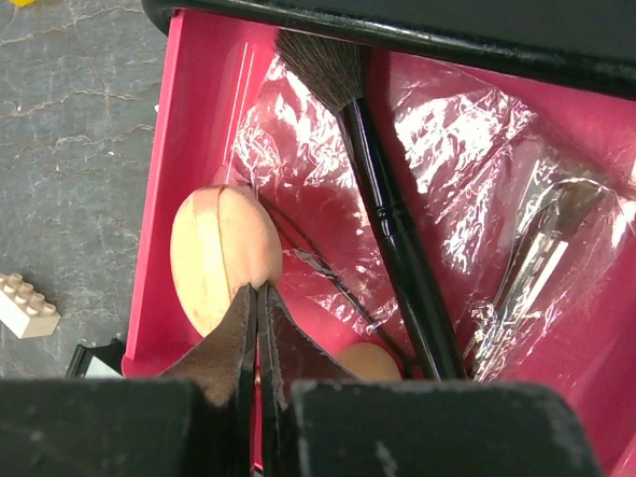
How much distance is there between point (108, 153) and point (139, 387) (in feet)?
1.229

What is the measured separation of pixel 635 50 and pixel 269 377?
0.307 feet

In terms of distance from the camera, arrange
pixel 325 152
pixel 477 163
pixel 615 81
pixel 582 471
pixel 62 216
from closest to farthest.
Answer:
pixel 582 471, pixel 615 81, pixel 477 163, pixel 325 152, pixel 62 216

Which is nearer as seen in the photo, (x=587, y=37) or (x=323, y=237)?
(x=587, y=37)

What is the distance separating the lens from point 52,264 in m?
0.371

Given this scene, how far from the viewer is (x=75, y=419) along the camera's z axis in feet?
0.100

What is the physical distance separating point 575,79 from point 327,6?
58 millimetres

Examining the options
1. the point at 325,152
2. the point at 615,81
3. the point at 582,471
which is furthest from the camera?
the point at 325,152

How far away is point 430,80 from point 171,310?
5.37 inches

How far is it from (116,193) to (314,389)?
1.196 feet

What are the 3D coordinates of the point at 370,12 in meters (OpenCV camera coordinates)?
(0.012, -0.054, 0.114)

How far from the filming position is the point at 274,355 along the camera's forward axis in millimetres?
88

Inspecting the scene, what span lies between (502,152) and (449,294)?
49 mm

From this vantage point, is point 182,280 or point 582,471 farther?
point 182,280

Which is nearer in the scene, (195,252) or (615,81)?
(615,81)

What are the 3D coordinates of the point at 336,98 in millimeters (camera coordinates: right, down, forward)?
(6, -47, 157)

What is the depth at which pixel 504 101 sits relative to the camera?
0.479 feet

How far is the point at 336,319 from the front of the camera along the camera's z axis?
182 mm

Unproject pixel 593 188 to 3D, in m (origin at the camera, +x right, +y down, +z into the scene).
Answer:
(0.075, -0.014, 0.137)

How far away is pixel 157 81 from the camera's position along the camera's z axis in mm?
354

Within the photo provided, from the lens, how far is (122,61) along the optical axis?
0.366 m

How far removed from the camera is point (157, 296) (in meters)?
0.189

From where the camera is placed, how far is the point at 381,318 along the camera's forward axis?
0.175 m
